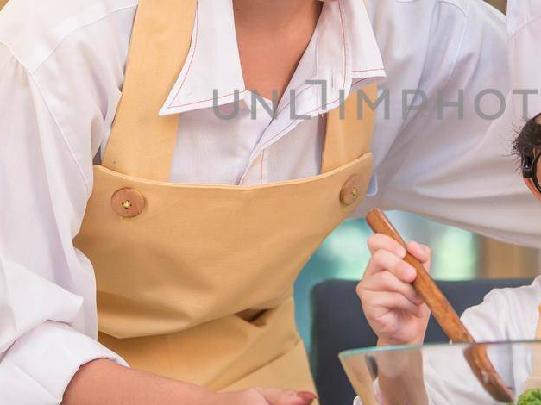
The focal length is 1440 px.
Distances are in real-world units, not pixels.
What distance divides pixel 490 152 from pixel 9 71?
0.54 meters

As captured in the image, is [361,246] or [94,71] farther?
[361,246]

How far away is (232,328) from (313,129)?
0.21 m

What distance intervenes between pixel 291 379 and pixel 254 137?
0.29m

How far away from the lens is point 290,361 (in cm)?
152

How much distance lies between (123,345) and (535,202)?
1.49ft

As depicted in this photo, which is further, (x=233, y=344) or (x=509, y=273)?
(x=509, y=273)

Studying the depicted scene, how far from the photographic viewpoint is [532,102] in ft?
4.01

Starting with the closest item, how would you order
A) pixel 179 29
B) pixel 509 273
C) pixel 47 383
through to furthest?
pixel 47 383 → pixel 179 29 → pixel 509 273

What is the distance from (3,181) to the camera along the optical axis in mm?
1174

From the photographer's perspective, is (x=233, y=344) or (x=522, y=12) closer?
(x=522, y=12)

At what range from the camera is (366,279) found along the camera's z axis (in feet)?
3.47

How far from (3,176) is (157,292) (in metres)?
0.23

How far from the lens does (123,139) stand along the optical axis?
127cm

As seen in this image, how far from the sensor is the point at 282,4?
1.35 metres

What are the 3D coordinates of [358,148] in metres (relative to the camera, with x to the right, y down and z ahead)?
(0.09, -0.05, 1.40)

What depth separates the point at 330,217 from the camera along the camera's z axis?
4.57ft

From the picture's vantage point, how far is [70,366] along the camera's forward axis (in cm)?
105

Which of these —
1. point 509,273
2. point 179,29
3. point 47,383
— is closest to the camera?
point 47,383

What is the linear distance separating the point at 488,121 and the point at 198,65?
367 mm

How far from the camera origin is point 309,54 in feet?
4.47

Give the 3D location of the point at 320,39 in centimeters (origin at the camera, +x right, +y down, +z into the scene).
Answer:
(5, -15, 136)

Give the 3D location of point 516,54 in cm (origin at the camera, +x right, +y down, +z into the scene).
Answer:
(21, -13, 122)
